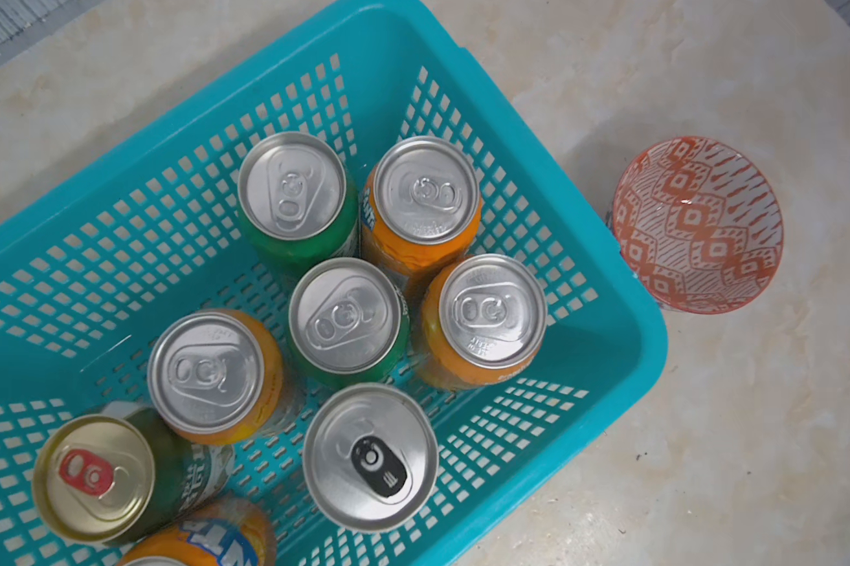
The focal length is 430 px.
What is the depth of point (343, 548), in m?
0.261
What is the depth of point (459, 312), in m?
0.205
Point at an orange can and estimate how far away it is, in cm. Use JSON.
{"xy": [423, 195], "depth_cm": 21.0}
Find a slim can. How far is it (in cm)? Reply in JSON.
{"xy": [215, 550], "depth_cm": 20.4}
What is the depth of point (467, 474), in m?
0.244
